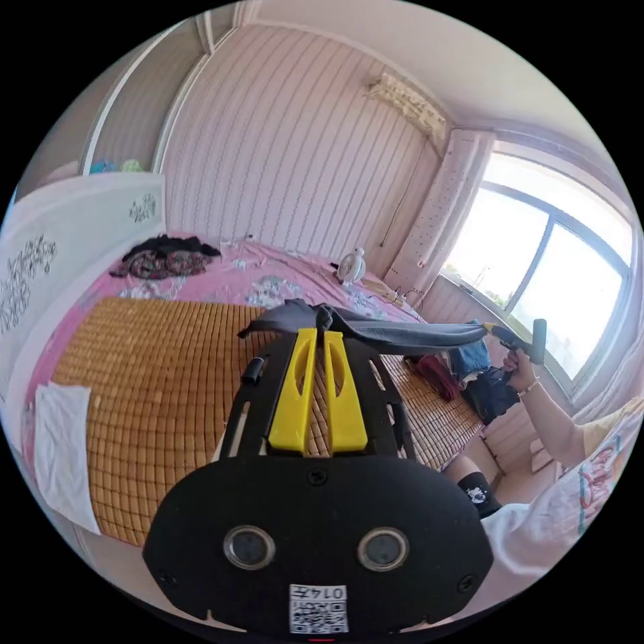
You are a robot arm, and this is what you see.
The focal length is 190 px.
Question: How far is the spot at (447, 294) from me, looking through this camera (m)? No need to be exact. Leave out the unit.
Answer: 2.1

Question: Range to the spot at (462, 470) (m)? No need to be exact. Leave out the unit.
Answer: 0.5

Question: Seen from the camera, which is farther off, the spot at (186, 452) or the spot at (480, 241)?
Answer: spot at (480, 241)

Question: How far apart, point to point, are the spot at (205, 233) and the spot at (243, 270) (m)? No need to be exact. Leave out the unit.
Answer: 1.0

